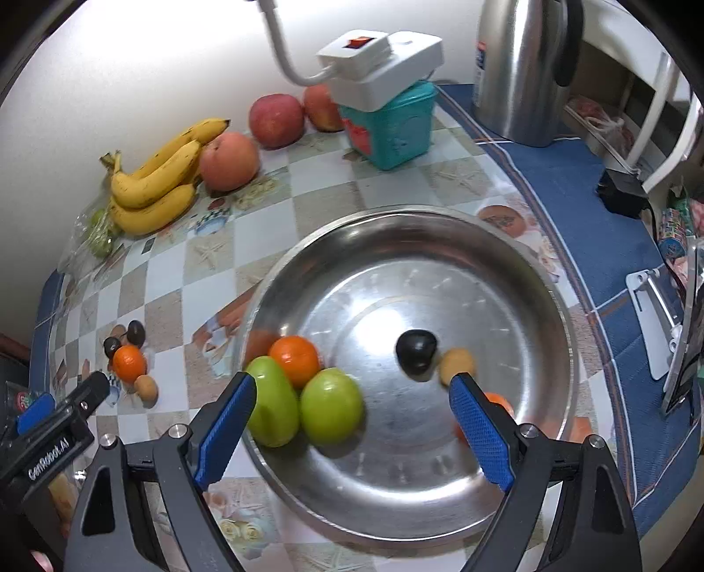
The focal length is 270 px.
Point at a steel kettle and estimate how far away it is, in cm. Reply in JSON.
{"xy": [522, 114], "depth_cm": 21.4}
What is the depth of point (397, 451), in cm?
16.2
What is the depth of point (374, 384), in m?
0.18
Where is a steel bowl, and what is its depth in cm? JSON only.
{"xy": [377, 275], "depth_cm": 20.8}
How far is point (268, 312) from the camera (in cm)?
18.9
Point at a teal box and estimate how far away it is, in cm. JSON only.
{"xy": [390, 136], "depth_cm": 20.8}
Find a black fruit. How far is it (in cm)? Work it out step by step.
Position in the image: (416, 346)
Edge pixels: (395, 345), (432, 357)
Size in the image = sqrt((432 - 395)^2 + (357 - 345)^2) = 39 px
Physical size: about 2.5 cm
Distance = focal length * physical size / size in the image = 270 * 2.5 / 39 = 17.3 cm
